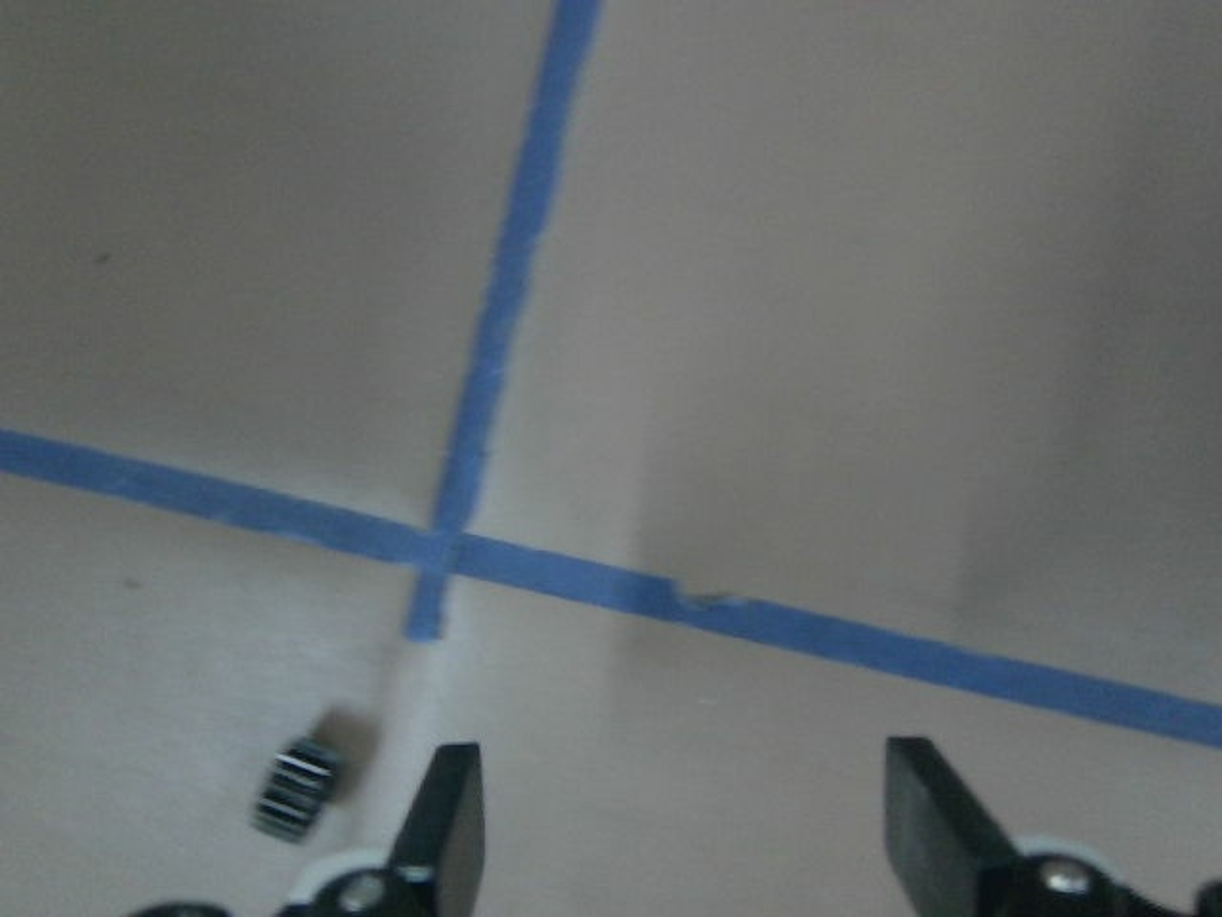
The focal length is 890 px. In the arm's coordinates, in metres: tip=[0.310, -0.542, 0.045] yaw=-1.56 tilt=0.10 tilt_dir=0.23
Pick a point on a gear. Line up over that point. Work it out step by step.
Gear: at (300, 786)
Spot straight below the gripper: (670, 700)
Gap right in the picture ~ -0.086 m
Gap up in the picture ~ -0.018 m
Picture right, in the arm's axes = (cos(yaw), sin(yaw)) = (cos(-1.56), sin(-1.56)) = (0.011, -1.000)
Picture up, in the arm's axes = (-sin(yaw), cos(yaw)) = (1.000, 0.011)
Move = gap right * picture right + gap up * picture up = -0.086 * (0.011, -1.000) + (-0.018) * (1.000, 0.011) = (-0.019, 0.086) m
New position = tip + move = (0.310, -0.542) + (-0.019, 0.086) = (0.291, -0.456) m
Distance to move = sqrt((-0.019)**2 + 0.086**2) = 0.088 m
Lined up to begin with (within 0.02 m)? 0.088 >= 0.02, so no
